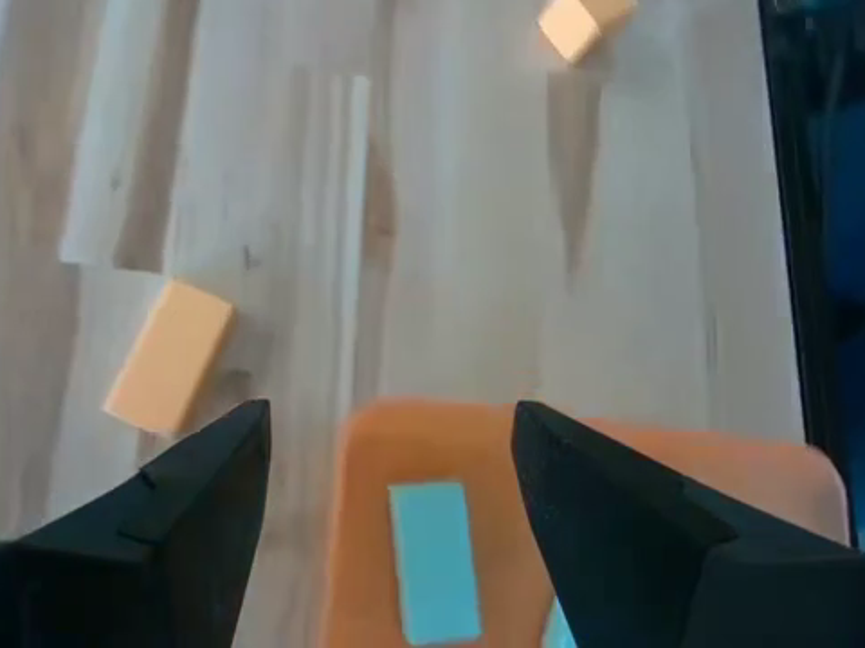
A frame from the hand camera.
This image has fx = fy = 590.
- required jaw opening for the tan block at 170,360: 3.2 cm.
- length (the tan block at 170,360): 6.0 cm.
- range to the teal block at 429,512: 24.0 cm.
- depth reading for the tan block at 170,360: 23.9 cm.
